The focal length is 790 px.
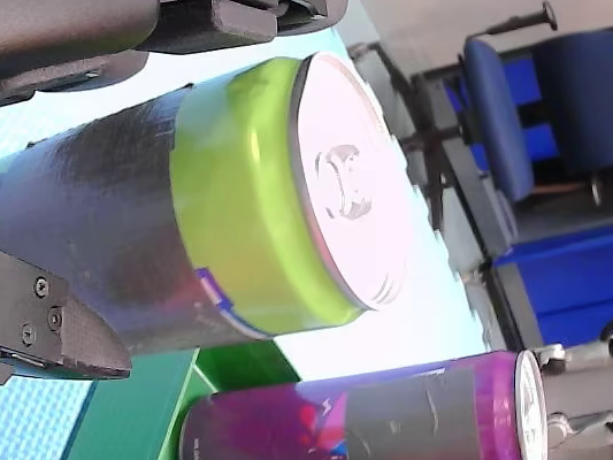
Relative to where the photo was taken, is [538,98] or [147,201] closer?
[147,201]

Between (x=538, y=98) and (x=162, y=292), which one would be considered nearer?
(x=162, y=292)

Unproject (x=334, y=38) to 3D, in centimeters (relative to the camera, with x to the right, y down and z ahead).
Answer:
(2.5, -15.5, 61.3)

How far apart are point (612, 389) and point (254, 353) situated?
345.3 cm

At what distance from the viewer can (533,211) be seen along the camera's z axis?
10.550ft

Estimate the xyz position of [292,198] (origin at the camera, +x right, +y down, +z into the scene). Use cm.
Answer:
(-0.2, -0.6, 13.8)

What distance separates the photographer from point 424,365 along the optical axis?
28.2 cm

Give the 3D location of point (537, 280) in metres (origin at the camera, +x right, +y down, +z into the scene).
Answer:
(1.036, 0.211, 3.292)

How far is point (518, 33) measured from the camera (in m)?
2.53

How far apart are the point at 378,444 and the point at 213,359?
0.321 feet

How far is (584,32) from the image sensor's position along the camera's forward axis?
2.19 meters

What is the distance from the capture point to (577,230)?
3090 millimetres

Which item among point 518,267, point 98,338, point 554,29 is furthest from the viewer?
point 518,267

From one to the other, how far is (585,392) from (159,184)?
3.64 metres

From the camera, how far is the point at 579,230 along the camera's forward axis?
10.108 ft

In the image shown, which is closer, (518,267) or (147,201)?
(147,201)

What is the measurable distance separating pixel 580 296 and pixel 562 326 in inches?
9.83

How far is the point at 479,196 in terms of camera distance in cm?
297.1

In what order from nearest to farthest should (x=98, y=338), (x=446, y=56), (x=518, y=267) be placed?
(x=98, y=338), (x=446, y=56), (x=518, y=267)

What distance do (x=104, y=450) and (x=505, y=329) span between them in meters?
3.10

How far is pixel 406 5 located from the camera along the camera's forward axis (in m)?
2.54

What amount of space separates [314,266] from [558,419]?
7.832 ft

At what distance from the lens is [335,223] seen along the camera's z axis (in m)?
0.14
